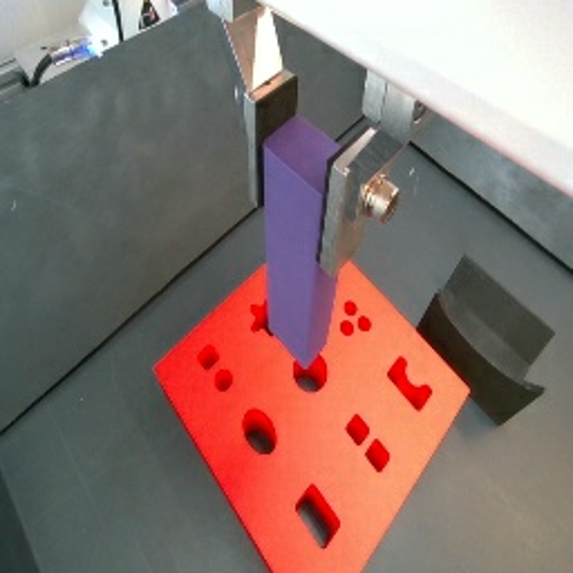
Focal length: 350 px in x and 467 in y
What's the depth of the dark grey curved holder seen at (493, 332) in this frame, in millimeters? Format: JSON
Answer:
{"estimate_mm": 436}
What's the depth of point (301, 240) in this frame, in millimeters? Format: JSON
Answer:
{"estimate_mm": 155}
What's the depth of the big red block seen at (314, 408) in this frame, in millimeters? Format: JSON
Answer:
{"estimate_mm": 339}
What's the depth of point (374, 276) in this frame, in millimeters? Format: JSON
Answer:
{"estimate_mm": 469}
